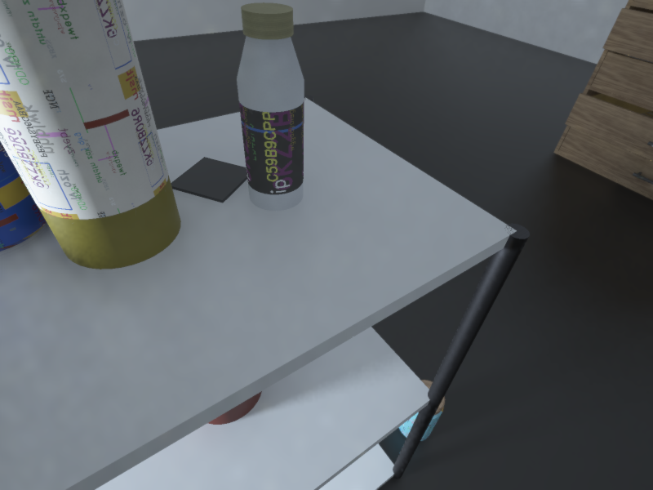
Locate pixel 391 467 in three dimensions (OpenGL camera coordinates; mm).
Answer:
(109, -373, -641)

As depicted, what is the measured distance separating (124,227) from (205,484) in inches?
11.63

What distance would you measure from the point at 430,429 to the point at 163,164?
0.62m

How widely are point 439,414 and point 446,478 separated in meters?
0.12

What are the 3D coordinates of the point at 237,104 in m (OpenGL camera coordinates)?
(-0.407, 0.647, -1.754)

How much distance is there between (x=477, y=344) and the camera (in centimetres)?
84.6

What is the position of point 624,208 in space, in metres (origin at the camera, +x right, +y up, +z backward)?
(0.989, 0.121, -1.269)

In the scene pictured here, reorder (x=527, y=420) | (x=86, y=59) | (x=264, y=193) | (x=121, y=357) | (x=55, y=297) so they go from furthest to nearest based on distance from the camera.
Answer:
1. (x=527, y=420)
2. (x=264, y=193)
3. (x=55, y=297)
4. (x=121, y=357)
5. (x=86, y=59)

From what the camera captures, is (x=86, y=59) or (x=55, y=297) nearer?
(x=86, y=59)

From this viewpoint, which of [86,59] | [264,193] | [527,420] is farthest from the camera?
[527,420]

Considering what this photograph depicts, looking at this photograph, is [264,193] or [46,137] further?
[264,193]

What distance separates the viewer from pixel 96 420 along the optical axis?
6.77 inches

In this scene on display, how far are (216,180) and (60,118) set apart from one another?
5.61 inches

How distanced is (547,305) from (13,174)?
1.04 metres

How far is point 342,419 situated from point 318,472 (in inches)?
2.40

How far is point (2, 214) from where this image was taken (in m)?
0.23

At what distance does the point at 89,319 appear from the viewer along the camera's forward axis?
0.695 feet

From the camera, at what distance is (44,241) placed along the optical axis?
25.6 cm

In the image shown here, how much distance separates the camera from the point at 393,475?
63.8cm

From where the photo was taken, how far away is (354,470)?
635mm

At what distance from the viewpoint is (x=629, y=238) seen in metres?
1.15

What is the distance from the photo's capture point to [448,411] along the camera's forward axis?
28.77 inches
